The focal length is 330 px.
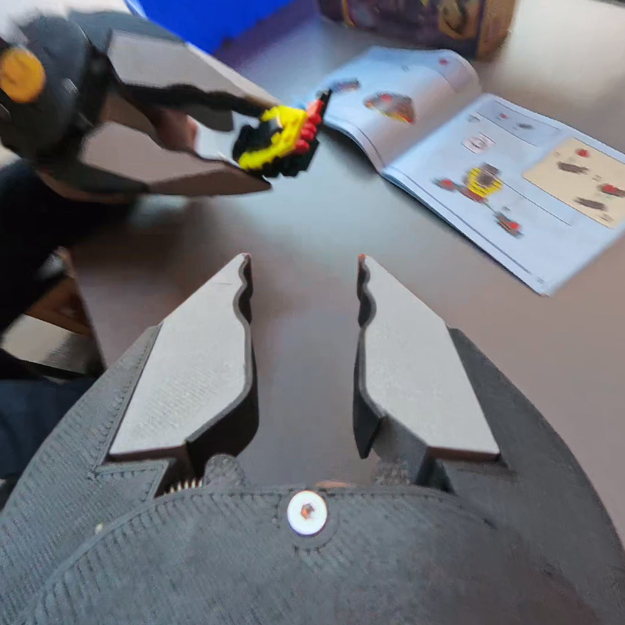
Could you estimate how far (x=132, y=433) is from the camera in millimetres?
66

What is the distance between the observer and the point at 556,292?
17.7 cm

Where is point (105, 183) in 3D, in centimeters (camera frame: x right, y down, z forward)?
(-11.1, -7.0, 16.7)

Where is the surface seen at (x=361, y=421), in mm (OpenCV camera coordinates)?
(11, 25, 77)

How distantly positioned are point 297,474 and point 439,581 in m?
0.143

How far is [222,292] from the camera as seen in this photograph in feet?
0.350

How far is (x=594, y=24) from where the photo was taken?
241mm

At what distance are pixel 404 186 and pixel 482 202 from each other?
5.1cm

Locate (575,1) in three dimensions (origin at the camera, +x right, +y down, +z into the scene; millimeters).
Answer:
(217, -258, 255)

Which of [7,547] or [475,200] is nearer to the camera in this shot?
[7,547]

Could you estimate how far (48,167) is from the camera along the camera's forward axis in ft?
0.556

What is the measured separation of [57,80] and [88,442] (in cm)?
19.9

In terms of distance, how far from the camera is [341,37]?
32.1 cm

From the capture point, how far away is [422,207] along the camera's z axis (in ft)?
0.721

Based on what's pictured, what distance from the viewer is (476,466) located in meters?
0.063

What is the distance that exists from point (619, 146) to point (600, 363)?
0.143 meters

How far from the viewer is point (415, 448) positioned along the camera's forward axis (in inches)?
2.62

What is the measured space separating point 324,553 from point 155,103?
21.8 cm

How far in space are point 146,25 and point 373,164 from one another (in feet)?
0.535

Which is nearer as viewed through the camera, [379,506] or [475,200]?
[379,506]
